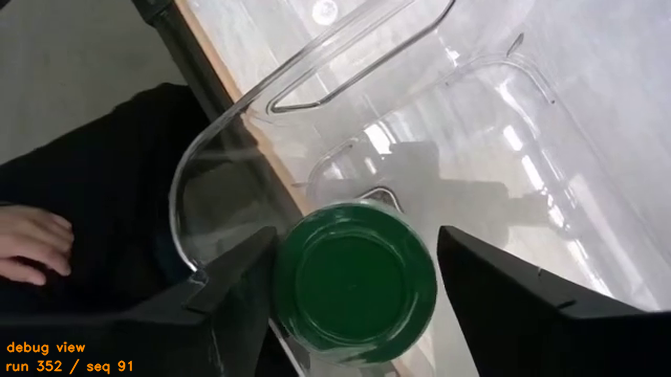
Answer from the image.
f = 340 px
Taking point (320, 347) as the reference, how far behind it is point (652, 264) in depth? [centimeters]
9.1
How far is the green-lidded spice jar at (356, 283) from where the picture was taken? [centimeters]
8.8
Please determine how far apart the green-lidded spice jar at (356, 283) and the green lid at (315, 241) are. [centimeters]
1.5
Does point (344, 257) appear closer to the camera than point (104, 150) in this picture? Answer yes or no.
yes
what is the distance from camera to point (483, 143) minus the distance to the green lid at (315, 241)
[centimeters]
9.9
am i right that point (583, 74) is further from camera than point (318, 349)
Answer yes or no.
yes
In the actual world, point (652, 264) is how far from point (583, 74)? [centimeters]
10.8
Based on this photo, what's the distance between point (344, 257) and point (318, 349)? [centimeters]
2.6
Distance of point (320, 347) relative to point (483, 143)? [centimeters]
14.7
